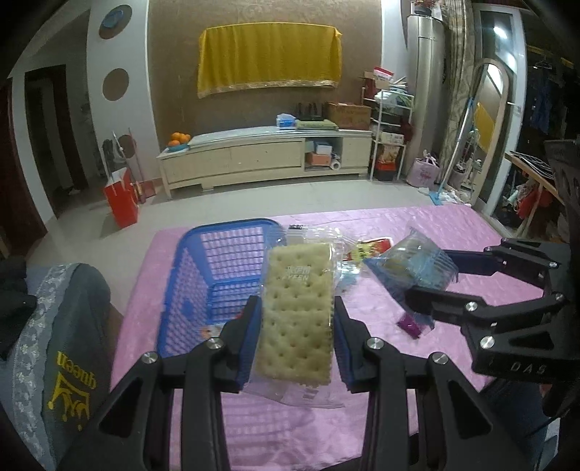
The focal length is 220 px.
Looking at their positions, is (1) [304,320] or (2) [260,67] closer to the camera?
(1) [304,320]

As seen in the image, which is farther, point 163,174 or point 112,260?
point 163,174

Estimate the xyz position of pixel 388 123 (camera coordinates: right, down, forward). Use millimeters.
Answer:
(723, -923, 1431)

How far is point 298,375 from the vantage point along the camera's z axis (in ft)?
0.279

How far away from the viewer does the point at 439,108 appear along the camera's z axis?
4.436 ft

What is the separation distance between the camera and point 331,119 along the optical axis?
5.057 feet

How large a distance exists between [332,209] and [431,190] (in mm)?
1027

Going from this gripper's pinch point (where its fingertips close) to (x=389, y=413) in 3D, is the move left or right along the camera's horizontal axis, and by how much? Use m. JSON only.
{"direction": "right", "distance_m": 0.026}

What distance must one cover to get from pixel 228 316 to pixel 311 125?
1.484 metres

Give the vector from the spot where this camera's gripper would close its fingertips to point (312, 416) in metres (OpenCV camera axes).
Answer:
(0.025, 0.202, 0.103)

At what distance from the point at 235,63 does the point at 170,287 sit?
1702mm

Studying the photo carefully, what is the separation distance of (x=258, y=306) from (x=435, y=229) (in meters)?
0.629

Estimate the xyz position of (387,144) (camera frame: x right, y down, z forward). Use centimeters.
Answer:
(74.8, -79.2, 154.8)

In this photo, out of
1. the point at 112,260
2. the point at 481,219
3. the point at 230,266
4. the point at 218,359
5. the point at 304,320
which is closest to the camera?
the point at 218,359

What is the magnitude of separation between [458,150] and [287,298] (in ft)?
7.497

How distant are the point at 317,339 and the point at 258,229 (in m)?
0.298

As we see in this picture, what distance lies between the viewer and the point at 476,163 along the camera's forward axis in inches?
73.90

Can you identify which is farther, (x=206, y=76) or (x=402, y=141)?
(x=402, y=141)

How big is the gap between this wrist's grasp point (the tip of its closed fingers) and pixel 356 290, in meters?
0.305

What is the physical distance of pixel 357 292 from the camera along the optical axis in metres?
0.402

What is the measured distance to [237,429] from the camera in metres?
0.213

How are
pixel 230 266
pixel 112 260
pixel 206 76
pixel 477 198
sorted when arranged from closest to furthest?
pixel 230 266 → pixel 112 260 → pixel 206 76 → pixel 477 198

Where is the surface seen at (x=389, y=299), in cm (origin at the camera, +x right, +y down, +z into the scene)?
(18.1, 10.8, 38.6)

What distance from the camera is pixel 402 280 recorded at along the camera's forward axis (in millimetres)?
119

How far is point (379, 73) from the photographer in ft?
4.429

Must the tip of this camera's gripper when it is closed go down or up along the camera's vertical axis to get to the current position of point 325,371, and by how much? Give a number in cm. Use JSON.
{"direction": "down", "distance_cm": 2.0}

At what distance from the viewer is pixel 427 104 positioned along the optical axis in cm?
131.7
